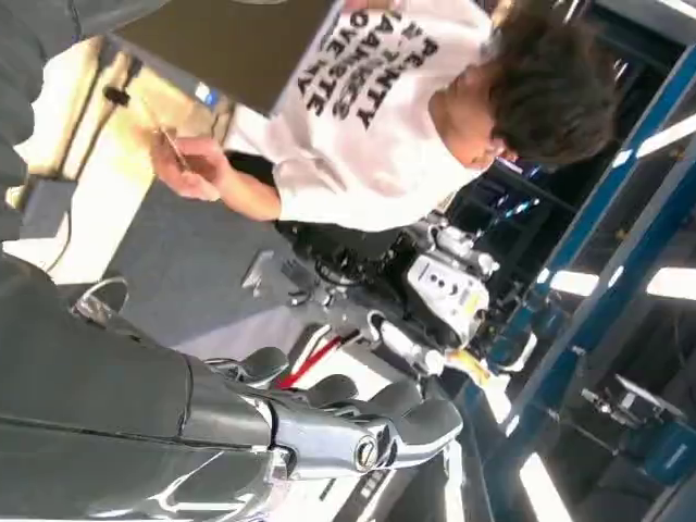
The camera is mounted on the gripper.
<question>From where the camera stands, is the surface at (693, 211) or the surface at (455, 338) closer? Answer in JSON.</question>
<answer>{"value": "surface at (455, 338)"}</answer>
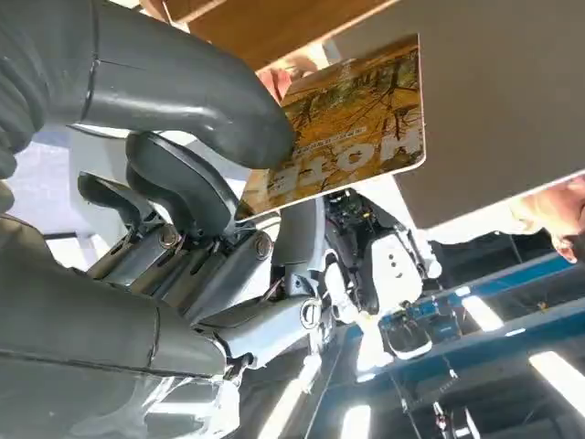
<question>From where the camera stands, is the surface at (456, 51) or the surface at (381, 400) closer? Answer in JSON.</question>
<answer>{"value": "surface at (456, 51)"}</answer>
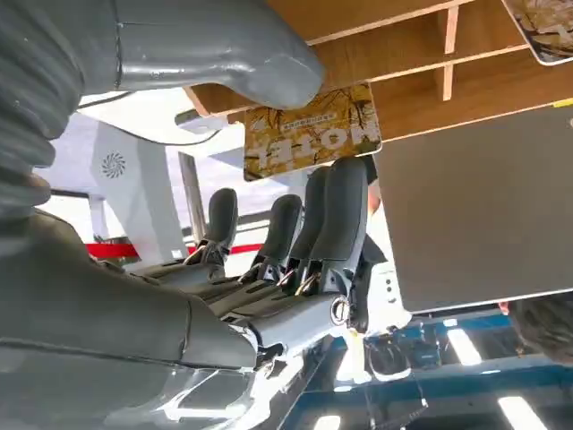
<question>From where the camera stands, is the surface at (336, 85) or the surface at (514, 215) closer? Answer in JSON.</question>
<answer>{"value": "surface at (336, 85)"}</answer>
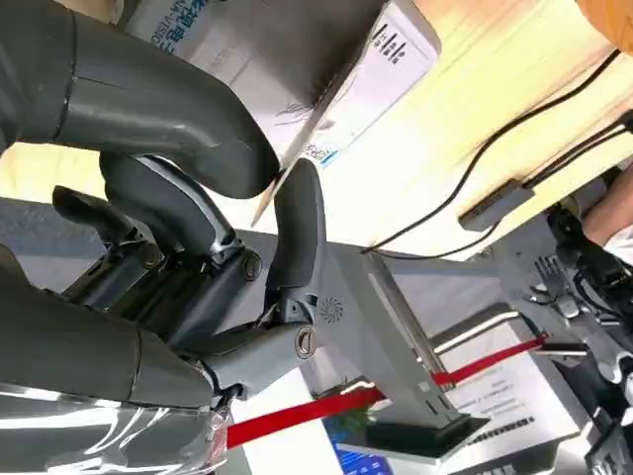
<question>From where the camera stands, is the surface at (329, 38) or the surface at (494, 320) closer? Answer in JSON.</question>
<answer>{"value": "surface at (329, 38)"}</answer>
